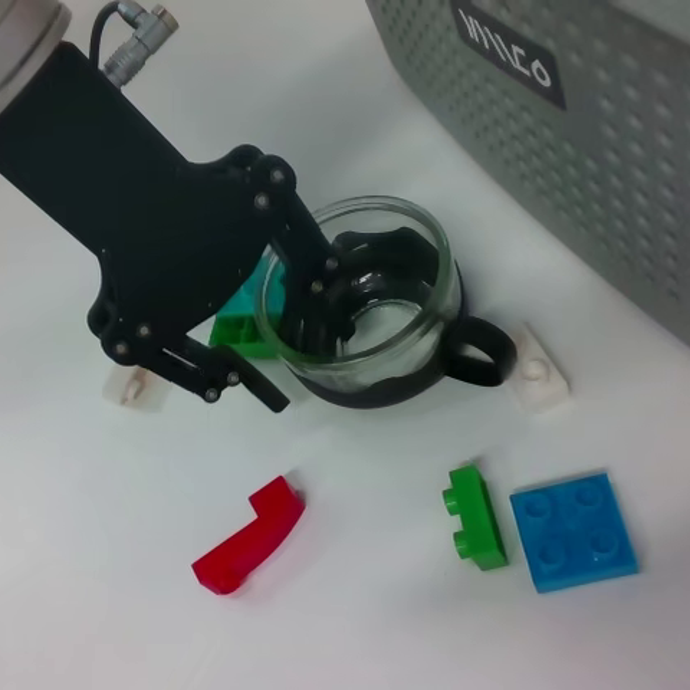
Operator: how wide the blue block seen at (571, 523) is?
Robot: Approx. 3.1 cm
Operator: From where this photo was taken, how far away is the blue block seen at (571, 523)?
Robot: Approx. 28.2 cm
